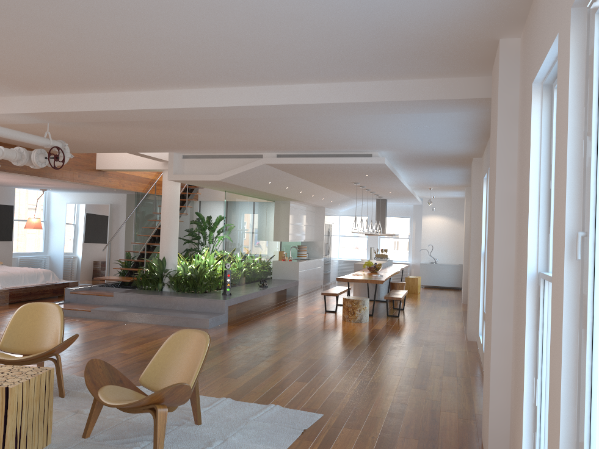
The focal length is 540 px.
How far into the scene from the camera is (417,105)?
15.1 ft

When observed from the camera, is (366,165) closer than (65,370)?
No

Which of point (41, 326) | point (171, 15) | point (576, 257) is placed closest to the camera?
point (576, 257)

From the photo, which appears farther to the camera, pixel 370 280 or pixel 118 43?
pixel 370 280

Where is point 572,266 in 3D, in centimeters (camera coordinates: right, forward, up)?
(96, 189, -15)

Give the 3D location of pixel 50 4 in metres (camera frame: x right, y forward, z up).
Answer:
(-1.47, 3.19, 1.30)

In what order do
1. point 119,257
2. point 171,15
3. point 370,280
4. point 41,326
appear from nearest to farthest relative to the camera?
point 171,15 < point 41,326 < point 370,280 < point 119,257

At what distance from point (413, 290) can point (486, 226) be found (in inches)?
317

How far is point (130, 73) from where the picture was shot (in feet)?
15.0

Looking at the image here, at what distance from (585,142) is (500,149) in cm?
162

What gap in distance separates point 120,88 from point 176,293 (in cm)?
512

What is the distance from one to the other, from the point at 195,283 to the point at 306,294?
4287 millimetres

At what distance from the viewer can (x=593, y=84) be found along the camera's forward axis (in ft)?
5.97

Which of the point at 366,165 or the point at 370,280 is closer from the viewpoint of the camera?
the point at 366,165

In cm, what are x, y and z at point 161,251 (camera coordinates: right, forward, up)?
(-251, 985, -49)

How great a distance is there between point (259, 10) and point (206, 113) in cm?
216

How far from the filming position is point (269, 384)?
5326mm

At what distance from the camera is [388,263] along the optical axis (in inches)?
566

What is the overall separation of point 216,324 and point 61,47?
536cm

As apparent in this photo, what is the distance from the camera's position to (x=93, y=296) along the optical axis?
373 inches

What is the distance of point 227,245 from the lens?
1051 cm

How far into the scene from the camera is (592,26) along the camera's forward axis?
1850 mm

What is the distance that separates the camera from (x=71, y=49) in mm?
4002
